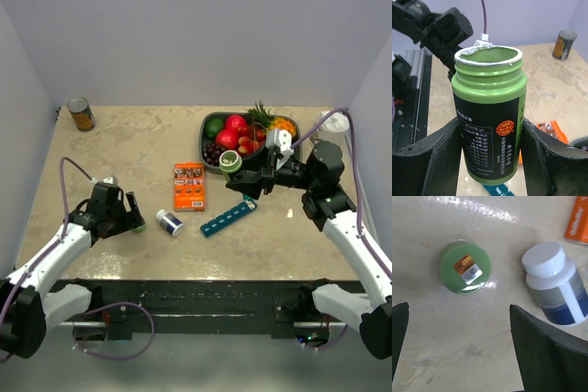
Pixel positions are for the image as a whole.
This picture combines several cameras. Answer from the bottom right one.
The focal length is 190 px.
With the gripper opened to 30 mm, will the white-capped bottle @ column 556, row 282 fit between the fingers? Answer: Nope.
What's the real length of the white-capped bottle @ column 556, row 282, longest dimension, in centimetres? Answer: Maybe 9.3 cm.
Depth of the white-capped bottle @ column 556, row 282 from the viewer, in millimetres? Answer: Maybe 177 mm.
